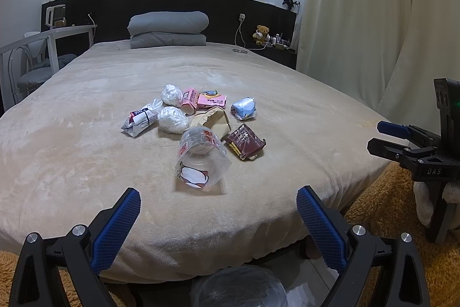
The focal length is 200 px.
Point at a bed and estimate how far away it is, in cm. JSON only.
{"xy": [60, 153], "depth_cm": 25.7}
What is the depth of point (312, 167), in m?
0.34
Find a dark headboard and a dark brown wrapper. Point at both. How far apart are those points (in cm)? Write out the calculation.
Dark headboard: pixel (225, 7), depth ≈ 183.0 cm
Dark brown wrapper: pixel (245, 142), depth ≈ 34.2 cm
Gap across the image ≈ 143.6 cm
Depth gap = 183.0 - 34.2 = 148.8 cm
Straight-line distance = sqrt(gap across the image^2 + depth gap^2) = sqrt(143.6^2 + 148.8^2) = 206.8 cm
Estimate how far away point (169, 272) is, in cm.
22.9
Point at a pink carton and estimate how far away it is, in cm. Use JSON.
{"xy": [189, 99], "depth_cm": 41.7}
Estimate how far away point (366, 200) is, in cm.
33.0
